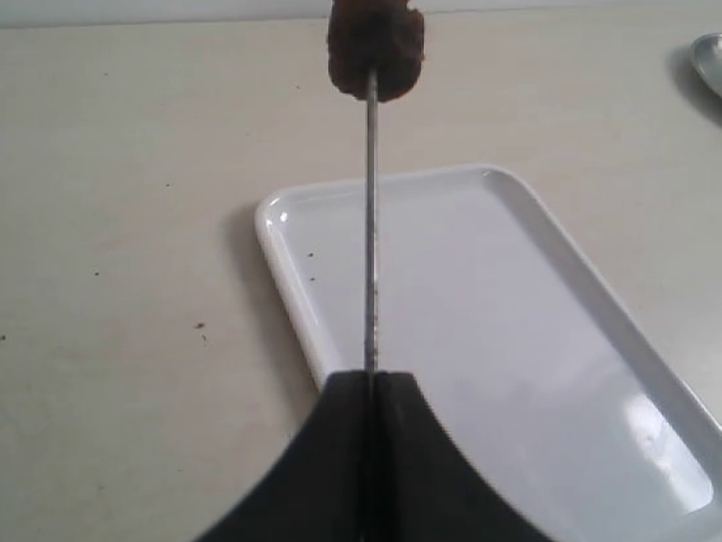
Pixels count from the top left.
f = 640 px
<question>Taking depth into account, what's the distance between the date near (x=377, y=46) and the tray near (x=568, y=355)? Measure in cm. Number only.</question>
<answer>26.8</answer>
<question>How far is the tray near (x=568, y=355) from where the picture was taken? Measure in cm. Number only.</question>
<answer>35.2</answer>
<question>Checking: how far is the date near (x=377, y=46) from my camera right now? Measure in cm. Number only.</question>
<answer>12.5</answer>
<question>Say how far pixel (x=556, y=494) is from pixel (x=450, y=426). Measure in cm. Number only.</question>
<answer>5.5</answer>
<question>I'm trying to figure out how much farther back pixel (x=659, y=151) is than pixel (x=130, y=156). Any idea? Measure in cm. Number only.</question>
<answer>12.5</answer>
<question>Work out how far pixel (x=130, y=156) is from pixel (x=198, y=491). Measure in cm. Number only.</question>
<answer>20.9</answer>
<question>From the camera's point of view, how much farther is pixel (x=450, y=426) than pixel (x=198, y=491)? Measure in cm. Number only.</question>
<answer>4.2</answer>
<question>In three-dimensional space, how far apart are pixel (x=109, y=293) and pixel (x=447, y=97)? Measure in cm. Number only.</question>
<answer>30.1</answer>
